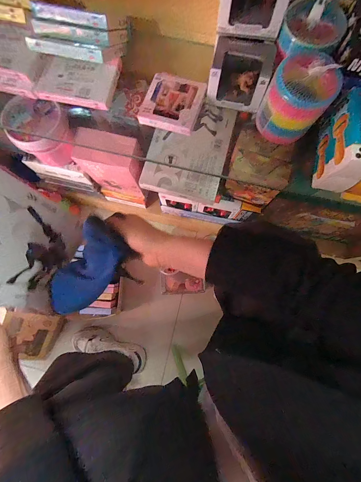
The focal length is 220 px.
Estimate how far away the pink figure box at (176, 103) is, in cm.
42.1
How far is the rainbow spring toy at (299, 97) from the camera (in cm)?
37.2
